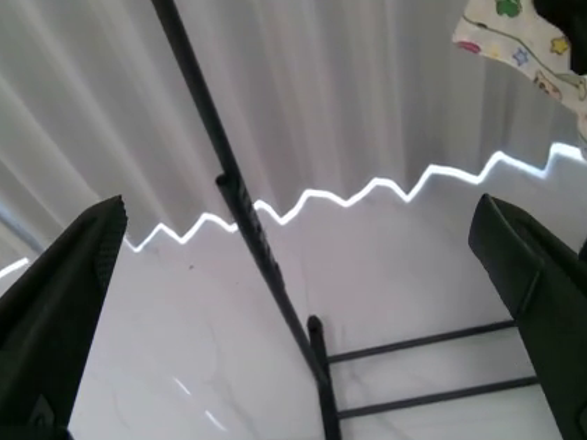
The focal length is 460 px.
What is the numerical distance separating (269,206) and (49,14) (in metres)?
0.806

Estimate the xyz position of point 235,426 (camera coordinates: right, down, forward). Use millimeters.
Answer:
(-141, 506, 1082)

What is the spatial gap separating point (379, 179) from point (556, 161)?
523 mm

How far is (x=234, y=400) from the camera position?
112.6 centimetres

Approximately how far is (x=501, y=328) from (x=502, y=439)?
0.260 m

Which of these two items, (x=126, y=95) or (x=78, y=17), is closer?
(x=78, y=17)

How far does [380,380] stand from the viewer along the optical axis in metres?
1.101

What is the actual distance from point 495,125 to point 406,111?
265 millimetres

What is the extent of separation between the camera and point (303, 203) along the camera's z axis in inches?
58.51

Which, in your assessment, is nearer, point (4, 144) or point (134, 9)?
point (134, 9)

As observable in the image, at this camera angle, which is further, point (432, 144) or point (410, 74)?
point (432, 144)

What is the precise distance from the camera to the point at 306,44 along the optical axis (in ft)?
3.615

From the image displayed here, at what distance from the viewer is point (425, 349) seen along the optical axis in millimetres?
1130

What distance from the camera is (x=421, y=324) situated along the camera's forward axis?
1177 millimetres

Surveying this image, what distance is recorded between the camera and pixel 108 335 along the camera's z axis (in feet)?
4.289

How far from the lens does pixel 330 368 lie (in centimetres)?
114.6

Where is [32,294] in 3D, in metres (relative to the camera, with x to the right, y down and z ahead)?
(-0.096, 0.027, 0.158)

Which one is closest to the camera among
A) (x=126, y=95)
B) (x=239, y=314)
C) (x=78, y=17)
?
(x=78, y=17)

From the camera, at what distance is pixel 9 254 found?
1.491 metres

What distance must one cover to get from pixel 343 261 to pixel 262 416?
1.602 ft

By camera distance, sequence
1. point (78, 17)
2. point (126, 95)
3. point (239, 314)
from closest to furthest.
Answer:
point (78, 17), point (126, 95), point (239, 314)

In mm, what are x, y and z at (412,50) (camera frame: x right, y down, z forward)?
(295, -418, 1137)

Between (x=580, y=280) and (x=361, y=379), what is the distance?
3.342 ft
